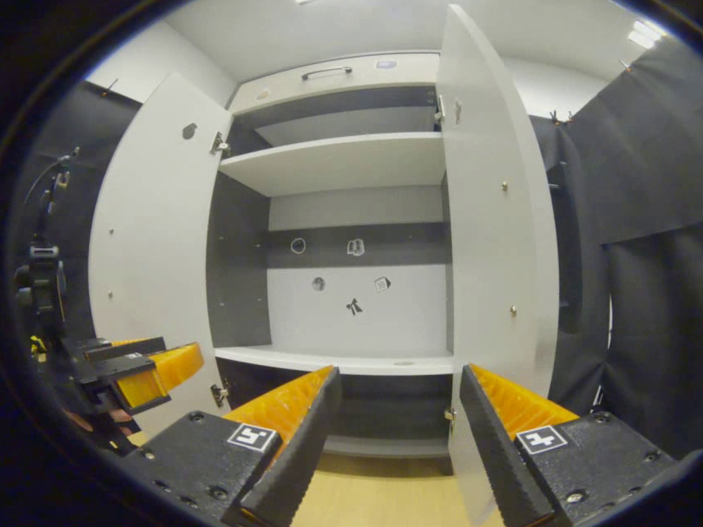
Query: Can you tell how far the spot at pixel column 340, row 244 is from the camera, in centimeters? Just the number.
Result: 66.1
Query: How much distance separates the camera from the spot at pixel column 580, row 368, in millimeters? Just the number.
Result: 722
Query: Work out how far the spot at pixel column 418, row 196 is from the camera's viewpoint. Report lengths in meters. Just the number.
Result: 0.609
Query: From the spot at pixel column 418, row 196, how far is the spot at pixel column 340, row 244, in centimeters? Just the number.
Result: 23.6
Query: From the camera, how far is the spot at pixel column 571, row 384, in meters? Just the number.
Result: 0.737
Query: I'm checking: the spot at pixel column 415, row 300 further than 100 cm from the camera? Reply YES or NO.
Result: NO
